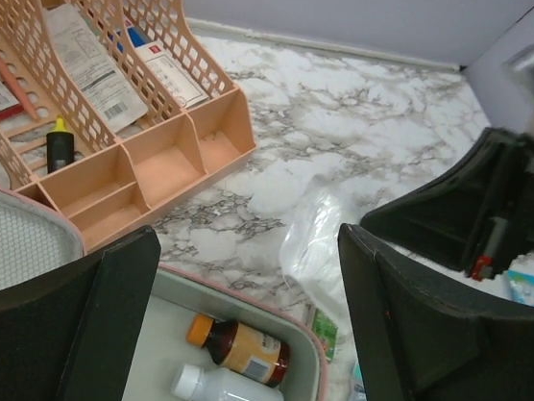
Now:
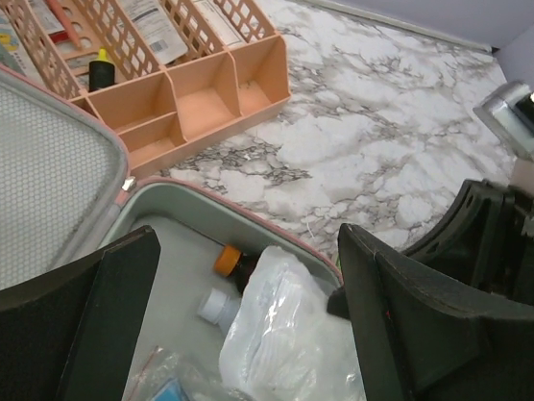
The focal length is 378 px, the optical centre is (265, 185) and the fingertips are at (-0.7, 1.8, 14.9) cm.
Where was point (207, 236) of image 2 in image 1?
[177, 302]
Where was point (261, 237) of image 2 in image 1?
[231, 306]
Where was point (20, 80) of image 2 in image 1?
out of view
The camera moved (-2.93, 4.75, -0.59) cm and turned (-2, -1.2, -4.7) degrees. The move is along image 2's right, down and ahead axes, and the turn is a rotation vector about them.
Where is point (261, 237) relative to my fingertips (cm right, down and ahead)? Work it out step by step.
In image 1: (231, 306)
Lens distortion: small
Without the rotation = (231, 306) rotated by (2, 1.2, 4.7) degrees = (230, 289)
Shift in y = 289 - 237 = 52 px
Pixels from centre = 289 - 185 = 104 px
Depth = (focal length · move down - pixels from centre · move ahead) / shift = (378 · 4.75 - 104 · (-0.59)) / 52 = (1795.5 - (-61.36)) / 52 = 1856.86 / 52 = 35.7 cm
Right of the camera = (x - centre x) · depth / focal length = (261 - 265) · 35.7 / 378 = -0.4 cm
Down from the camera = (y - centre y) · depth / focal length = (237 - 185) · 35.7 / 378 = 4.9 cm
From the fingertips = (right, down, depth) - fingertips = (-0.4, 4.9, 35.7) - (-0.7, 1.8, 14.9) = (0.3, 3.1, 20.8) cm
Would closing now pinch that exact spot? no
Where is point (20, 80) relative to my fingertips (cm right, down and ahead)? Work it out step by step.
In image 1: out of view, so can't triangulate
Depth ≈ 29.0 cm
Right of the camera ≈ -19.1 cm
Down from the camera ≈ -8.2 cm
From the fingertips = (right, down, depth) - fingertips = (-19.1, -8.2, 29.0) - (-0.7, 1.8, 14.9) = (-18.4, -10.0, 14.1) cm
Would closing now pinch that exact spot? no
